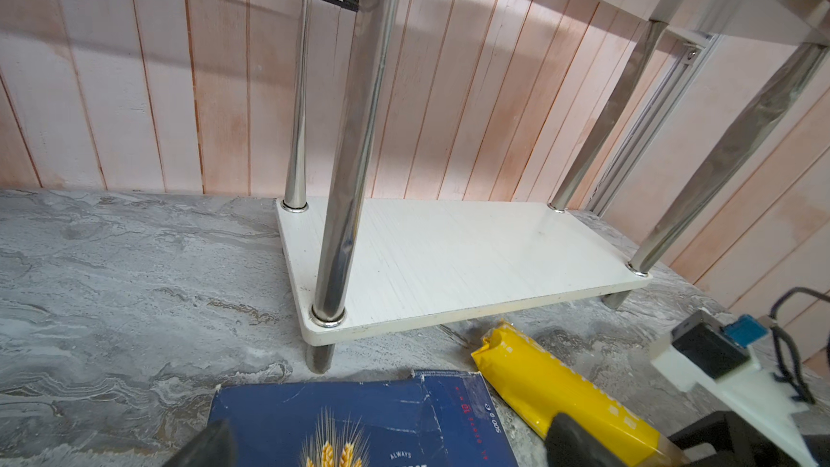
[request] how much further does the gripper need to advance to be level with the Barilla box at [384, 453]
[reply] Around 2.1 in.
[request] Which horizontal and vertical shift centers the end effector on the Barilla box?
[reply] Left 0.1 in / down 3.7 in.
